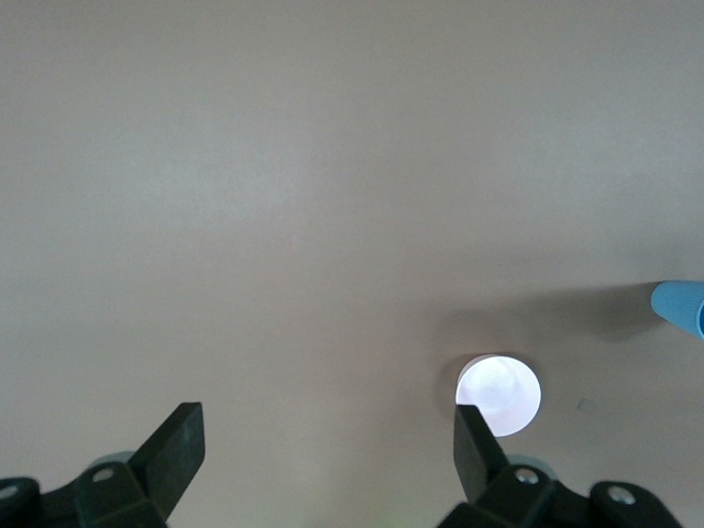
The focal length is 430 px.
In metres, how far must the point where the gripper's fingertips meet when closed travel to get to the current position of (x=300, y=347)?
0.485

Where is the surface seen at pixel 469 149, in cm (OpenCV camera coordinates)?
(15.9, -16.8, 59.5)

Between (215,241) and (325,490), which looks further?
(325,490)

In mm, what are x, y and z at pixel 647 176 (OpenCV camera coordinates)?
(410, -129, 593)

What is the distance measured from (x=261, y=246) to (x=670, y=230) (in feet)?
1.925

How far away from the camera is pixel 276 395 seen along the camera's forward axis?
652 mm

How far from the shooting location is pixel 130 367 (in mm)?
654

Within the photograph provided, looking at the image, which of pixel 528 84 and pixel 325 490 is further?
pixel 325 490

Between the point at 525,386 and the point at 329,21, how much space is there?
58.6 centimetres

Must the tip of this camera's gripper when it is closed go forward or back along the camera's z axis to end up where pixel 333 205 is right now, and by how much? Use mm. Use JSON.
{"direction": "forward", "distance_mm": 447}

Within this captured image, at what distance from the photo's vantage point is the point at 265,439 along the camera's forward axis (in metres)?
0.662

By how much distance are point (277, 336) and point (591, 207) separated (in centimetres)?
49.0

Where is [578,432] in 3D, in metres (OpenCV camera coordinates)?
(0.340, 0.251, 0.645)

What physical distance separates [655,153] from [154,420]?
0.838 m

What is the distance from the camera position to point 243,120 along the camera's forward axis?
60.0 cm

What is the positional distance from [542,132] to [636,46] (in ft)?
0.536

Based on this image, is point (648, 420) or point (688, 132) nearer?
point (688, 132)

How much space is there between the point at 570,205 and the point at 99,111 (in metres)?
0.684

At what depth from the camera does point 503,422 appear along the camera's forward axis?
0.628m

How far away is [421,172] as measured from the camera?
0.602m

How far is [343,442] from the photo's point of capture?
659 mm

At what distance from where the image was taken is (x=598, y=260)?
61.0cm

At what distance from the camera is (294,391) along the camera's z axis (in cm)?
65.0

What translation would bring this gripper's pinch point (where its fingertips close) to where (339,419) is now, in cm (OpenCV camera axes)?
(-1.4, 17.0, 49.0)

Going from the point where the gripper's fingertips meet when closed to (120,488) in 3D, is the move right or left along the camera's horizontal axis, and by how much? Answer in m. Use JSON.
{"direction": "left", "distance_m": 0.045}
